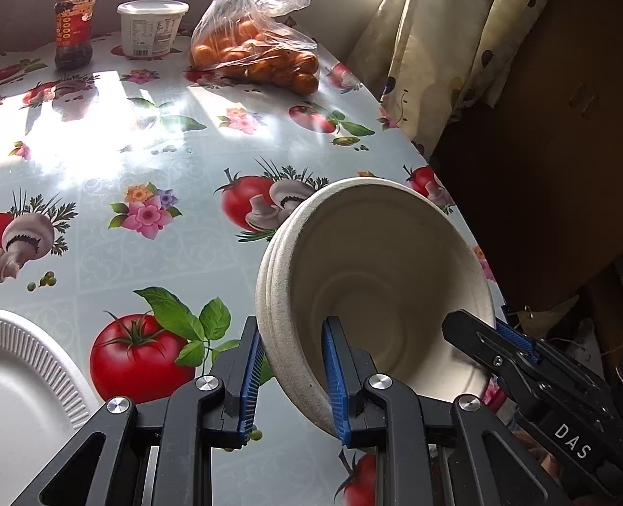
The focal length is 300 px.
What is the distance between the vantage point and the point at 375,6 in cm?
57.3

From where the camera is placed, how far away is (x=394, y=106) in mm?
541

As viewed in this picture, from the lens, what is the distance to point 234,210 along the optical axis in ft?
0.80

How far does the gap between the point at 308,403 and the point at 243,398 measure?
0.98 inches

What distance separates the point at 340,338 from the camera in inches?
4.17

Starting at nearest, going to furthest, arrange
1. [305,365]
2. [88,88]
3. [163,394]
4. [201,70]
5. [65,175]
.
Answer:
[305,365] → [163,394] → [65,175] → [88,88] → [201,70]

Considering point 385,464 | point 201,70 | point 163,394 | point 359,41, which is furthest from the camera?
point 359,41

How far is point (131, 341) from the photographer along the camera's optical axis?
15.5cm

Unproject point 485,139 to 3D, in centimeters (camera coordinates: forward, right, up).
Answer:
(82.4, 59.4, 37.8)

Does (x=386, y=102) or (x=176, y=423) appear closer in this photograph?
(x=176, y=423)

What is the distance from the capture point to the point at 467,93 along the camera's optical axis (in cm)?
76.4

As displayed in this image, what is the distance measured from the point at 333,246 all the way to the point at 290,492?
0.508 feet

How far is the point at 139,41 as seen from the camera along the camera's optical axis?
0.31 m

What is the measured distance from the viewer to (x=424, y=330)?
16.9cm

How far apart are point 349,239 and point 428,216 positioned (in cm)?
4.8

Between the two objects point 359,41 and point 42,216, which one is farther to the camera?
point 359,41

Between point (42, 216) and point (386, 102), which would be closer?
point (42, 216)

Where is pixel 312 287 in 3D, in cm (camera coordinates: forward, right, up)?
(15.2, 0.1, -1.8)

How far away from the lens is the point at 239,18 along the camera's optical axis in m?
0.32

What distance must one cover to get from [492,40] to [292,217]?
0.95m

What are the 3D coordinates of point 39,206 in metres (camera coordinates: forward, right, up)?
(0.166, -0.224, 0.039)

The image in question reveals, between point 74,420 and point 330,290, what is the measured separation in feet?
0.53

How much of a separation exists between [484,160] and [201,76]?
895 mm
